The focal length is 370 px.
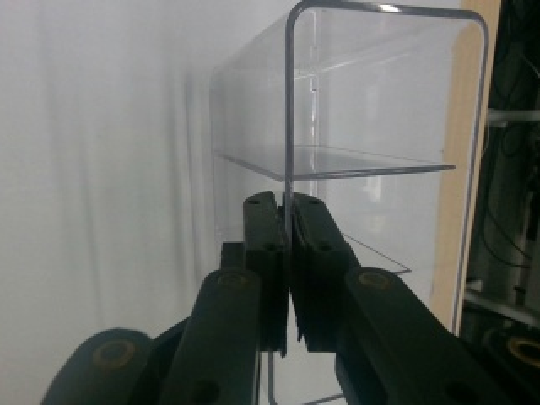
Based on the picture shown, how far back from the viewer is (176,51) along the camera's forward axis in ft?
0.597

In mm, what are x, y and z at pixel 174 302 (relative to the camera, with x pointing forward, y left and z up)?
(207, 55, -58)

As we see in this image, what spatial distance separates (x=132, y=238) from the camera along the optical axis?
186 mm

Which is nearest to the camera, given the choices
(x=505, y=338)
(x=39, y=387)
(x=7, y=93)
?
(x=505, y=338)

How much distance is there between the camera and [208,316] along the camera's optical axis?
6.3 cm

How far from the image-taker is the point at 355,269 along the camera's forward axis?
0.257ft

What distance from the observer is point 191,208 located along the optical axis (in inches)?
7.95

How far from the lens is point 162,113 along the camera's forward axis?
0.184m

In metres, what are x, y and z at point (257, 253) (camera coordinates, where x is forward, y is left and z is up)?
(0.082, 0.003, -0.011)

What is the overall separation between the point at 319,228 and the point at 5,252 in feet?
0.478

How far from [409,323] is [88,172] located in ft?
0.513

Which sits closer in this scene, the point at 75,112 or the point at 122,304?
the point at 75,112

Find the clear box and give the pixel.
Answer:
(361, 127)

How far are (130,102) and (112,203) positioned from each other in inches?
2.00

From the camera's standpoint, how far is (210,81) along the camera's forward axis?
195 mm

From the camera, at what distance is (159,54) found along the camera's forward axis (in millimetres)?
178

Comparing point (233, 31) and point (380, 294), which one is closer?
point (380, 294)

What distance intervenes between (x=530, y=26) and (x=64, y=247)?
166.6 cm
